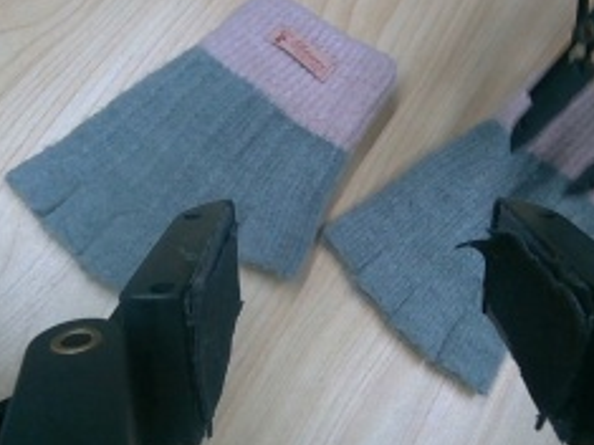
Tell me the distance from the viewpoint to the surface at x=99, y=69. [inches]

about 10.0 inches

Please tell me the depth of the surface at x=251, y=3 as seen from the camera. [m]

about 0.258 meters

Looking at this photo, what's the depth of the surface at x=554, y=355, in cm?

about 8.2 centimeters

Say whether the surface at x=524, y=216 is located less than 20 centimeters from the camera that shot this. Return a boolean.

true

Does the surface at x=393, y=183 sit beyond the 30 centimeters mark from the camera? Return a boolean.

false

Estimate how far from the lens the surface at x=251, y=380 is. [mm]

about 211 millimeters

